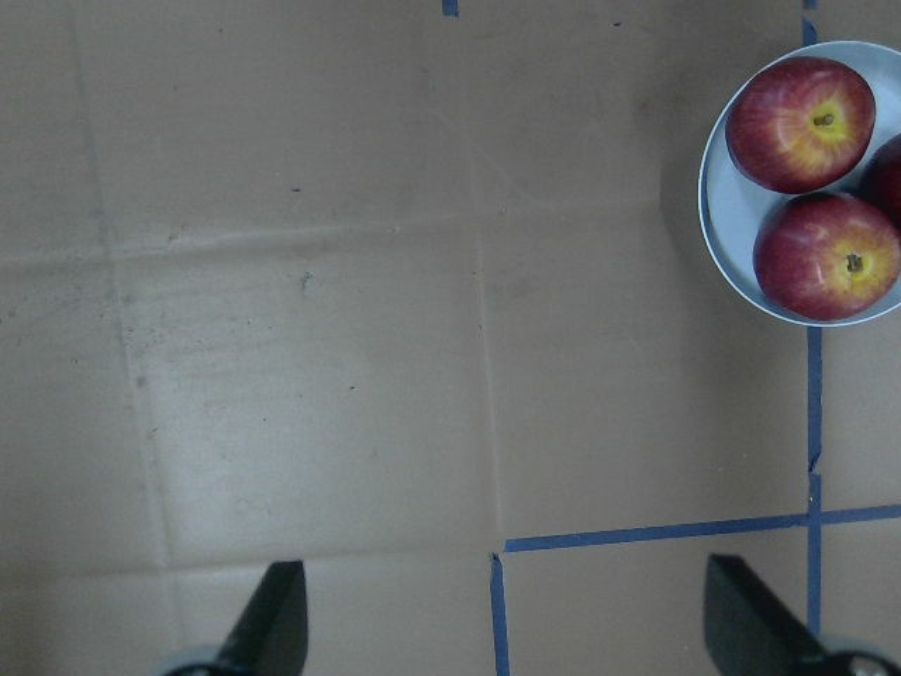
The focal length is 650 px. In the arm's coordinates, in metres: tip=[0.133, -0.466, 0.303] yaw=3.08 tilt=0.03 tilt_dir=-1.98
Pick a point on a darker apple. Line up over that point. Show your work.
Darker apple: at (798, 126)
Going straight down, the gripper lands at: (470, 388)
Error right in the image ≈ 0.188 m
Error up in the image ≈ 0.156 m
Image right, in the arm's axes = (cos(yaw), sin(yaw)) = (cos(3.08), sin(3.08)) = (-0.998, 0.062)
Image up, in the arm's axes = (-sin(yaw), cos(yaw)) = (-0.062, -0.998)
Move = error right × image right + error up × image up = 0.188 × (-0.998, 0.062) + 0.156 × (-0.062, -0.998) = (-0.197, -0.144) m
Goal = tip + move = (0.133, -0.466) + (-0.197, -0.144) = (-0.064, -0.610) m
Length of the move = √((-0.197)² + (-0.144)²) = 0.244 m
Lined up before the move (within 0.02 m)? 0.244 ≥ 0.02, so no
